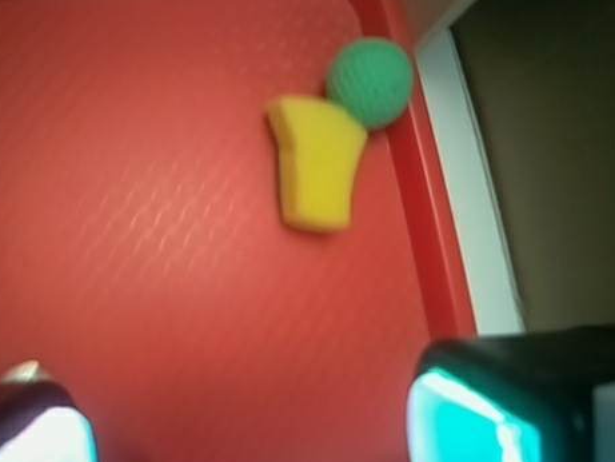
Point 552,195 — depth (metres)? A rough figure will do. Answer in a sentence.
Measured from the camera, point 552,195 is 0.22 metres away.
Please report the distance between the lens and point 124,339. [metres] A rough figure will do. Answer in a sentence.
Point 124,339 sits 0.19 metres from the camera.
Find the depth of point 522,127. [metres] A rough figure will do. Answer in a sentence.
The estimated depth of point 522,127 from the camera is 0.23 metres.
closer to camera: point 215,450 or point 522,195? Answer in a sentence.
The nearer to the camera, of point 215,450 and point 522,195, is point 215,450.
So how far is point 215,450 from point 522,195 (metres)? A rough figure will do. Answer in a sentence.
The real-world distance between point 215,450 and point 522,195 is approximately 0.20 metres.
From the camera, how far is point 171,206 (metres)? A rough figure will do. Answer in a sentence.
The range from the camera to point 171,206 is 0.20 metres.
Depth of point 74,243 from the viewer (metres)? A rough figure will do. Answer in a sentence.
The z-distance from the camera to point 74,243 is 0.19 metres.
